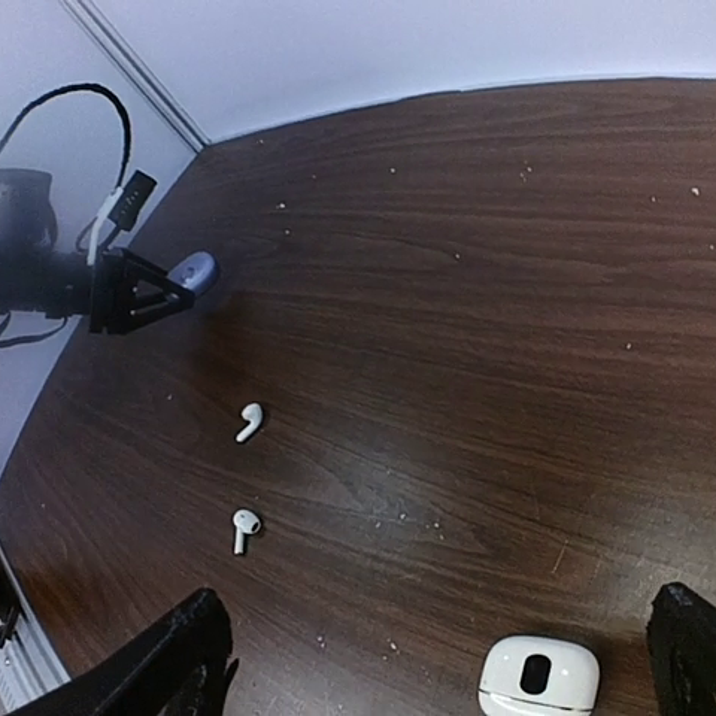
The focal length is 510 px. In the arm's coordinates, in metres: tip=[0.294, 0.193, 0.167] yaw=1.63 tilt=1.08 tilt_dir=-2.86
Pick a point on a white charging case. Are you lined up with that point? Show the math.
White charging case: pixel (533, 674)
Where the gripper would land, going straight down: (564, 641)
Gap right in the picture ≈ -0.014 m
Gap up in the picture ≈ -0.014 m
Picture right, in the arm's axes = (cos(yaw), sin(yaw)) = (cos(1.63), sin(1.63)) = (-0.059, 0.998)
Picture up, in the arm's axes = (-sin(yaw), cos(yaw)) = (-0.998, -0.059)
Move = gap right × picture right + gap up × picture up = -0.014 × (-0.059, 0.998) + (-0.014) × (-0.998, -0.059) = (0.015, -0.013) m
New position = tip + move = (0.294, 0.193) + (0.015, -0.013) = (0.309, 0.180) m
Distance to move = √(0.015² + (-0.013)²) = 0.01985 m
Lined up (within 0.02 m)? 0.01985 < 0.02, so yes
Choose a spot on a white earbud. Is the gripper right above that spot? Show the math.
White earbud: pixel (248, 522)
Where the gripper would land, going straight down: (564, 641)
Gap right in the picture ≈ -0.200 m
Gap up in the picture ≈ 0.082 m
Picture right, in the arm's axes = (cos(yaw), sin(yaw)) = (cos(1.63), sin(1.63)) = (-0.059, 0.998)
Picture up, in the arm's axes = (-sin(yaw), cos(yaw)) = (-0.998, -0.059)
Move = gap right × picture right + gap up × picture up = -0.200 × (-0.059, 0.998) + 0.082 × (-0.998, -0.059) = (-0.070, -0.204) m
New position = tip + move = (0.294, 0.193) + (-0.070, -0.204) = (0.224, -0.011) m
Distance to move = √((-0.070)² + (-0.204)²) = 0.216 m
Lined up (within 0.02 m)? 0.216 ≥ 0.02, so no
